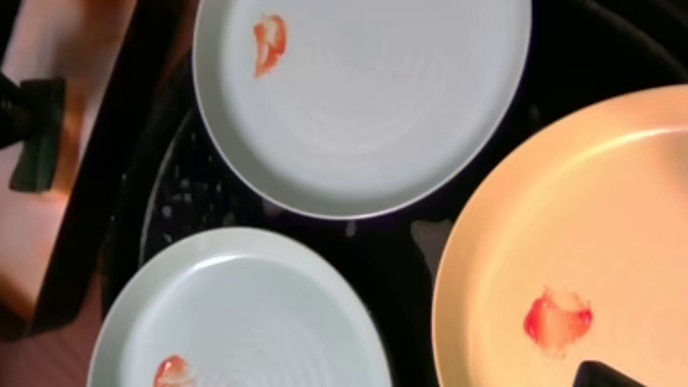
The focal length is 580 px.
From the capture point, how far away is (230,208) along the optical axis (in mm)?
351

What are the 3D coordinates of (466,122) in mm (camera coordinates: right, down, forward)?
(57, -34, 286)

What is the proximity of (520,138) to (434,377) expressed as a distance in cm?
11.9

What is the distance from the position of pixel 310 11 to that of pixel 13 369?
353 millimetres

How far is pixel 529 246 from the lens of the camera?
26.6cm

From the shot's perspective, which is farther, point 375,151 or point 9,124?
point 9,124

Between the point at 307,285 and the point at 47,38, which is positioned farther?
the point at 47,38

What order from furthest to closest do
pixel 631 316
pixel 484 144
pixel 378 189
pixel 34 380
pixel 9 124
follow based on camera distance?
pixel 34 380, pixel 9 124, pixel 378 189, pixel 484 144, pixel 631 316

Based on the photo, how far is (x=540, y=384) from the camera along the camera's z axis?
25.7cm

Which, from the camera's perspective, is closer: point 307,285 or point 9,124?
point 307,285

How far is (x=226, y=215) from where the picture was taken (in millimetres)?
351

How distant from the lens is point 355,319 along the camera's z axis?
289 millimetres

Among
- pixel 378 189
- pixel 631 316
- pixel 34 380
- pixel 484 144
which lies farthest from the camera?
pixel 34 380

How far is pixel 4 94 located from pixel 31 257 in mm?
138

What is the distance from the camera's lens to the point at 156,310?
341 mm

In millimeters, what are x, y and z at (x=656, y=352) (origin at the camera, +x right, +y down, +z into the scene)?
(120, 61, 239)

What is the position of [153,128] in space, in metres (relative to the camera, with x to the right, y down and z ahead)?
(-0.127, -0.044, 0.377)

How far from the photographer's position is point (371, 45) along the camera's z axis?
30.8 cm

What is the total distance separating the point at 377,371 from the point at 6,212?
0.337 metres

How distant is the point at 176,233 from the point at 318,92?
13.1 cm

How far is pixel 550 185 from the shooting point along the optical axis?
262 millimetres

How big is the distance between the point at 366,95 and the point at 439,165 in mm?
55

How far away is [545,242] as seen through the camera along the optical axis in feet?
0.865
